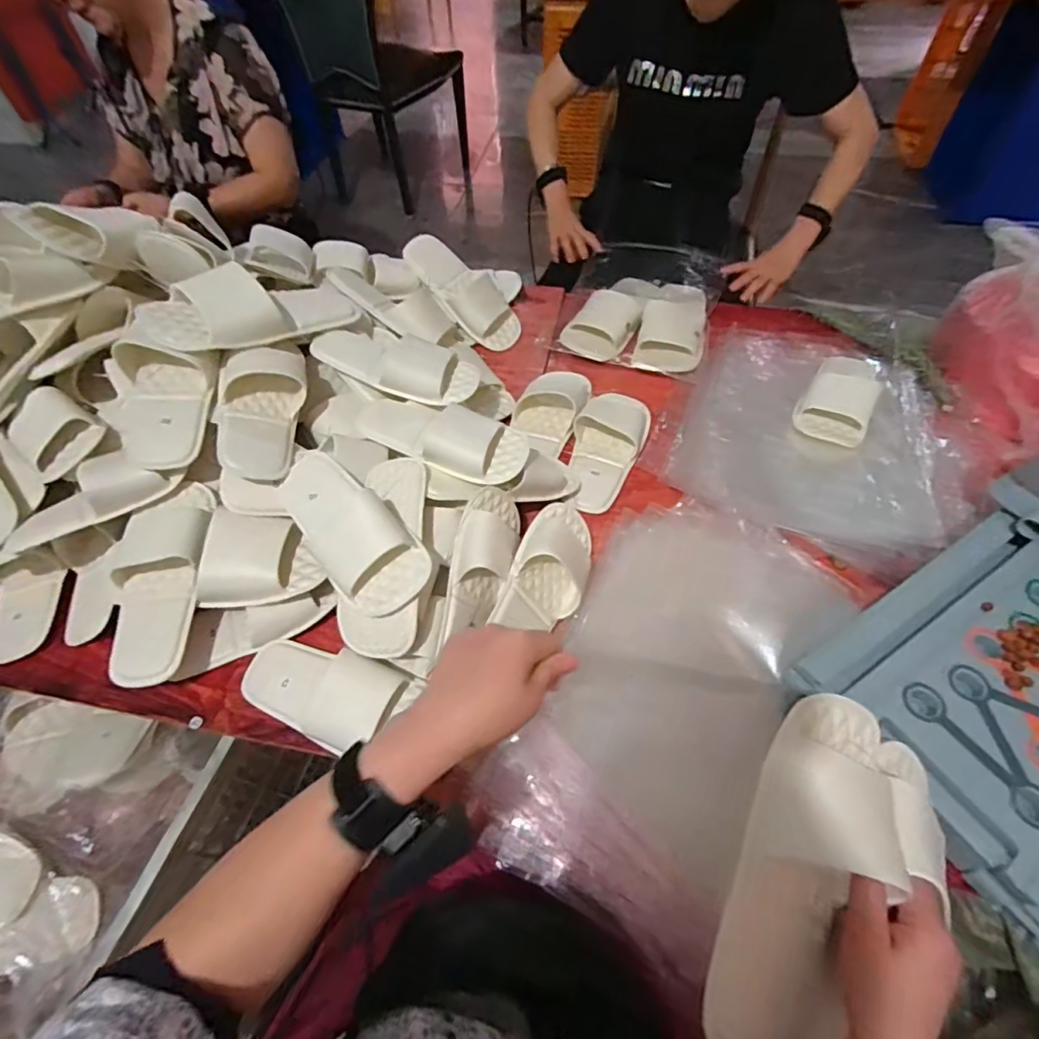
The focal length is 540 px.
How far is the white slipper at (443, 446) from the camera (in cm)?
66.4
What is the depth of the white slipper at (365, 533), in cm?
58.3
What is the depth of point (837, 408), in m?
0.791
